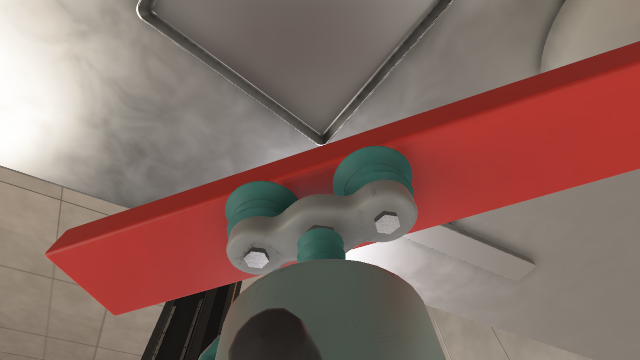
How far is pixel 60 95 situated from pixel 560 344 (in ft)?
3.656

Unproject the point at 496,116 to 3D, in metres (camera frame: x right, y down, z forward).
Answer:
(0.066, -0.024, 0.116)

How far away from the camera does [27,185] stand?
4.697ft

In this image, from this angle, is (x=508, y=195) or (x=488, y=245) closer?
(x=508, y=195)

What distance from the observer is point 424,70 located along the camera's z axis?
40.2cm

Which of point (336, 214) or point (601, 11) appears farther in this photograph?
point (601, 11)

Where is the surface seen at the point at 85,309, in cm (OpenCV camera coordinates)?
(-143.1, 79.1, 190.2)

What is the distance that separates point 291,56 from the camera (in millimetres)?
383

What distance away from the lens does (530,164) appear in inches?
5.03

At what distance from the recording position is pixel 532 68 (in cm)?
40.7

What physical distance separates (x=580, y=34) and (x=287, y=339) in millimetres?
449

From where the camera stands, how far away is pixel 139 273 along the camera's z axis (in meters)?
0.149

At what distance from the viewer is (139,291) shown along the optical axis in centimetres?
15.6

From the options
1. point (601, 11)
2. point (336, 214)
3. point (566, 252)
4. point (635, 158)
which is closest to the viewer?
point (336, 214)

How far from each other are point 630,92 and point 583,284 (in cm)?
72.9

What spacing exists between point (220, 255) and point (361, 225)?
0.244 ft

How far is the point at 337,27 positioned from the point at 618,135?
31.0cm

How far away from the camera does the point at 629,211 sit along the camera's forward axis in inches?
21.44

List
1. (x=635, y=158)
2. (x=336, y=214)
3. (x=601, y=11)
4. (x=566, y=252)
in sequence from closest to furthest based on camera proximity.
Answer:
1. (x=336, y=214)
2. (x=635, y=158)
3. (x=601, y=11)
4. (x=566, y=252)

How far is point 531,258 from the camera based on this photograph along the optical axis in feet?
1.958

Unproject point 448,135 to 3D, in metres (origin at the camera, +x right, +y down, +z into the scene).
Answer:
(0.049, -0.017, 0.119)

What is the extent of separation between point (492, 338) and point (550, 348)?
264 mm

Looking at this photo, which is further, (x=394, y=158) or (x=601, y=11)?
(x=601, y=11)
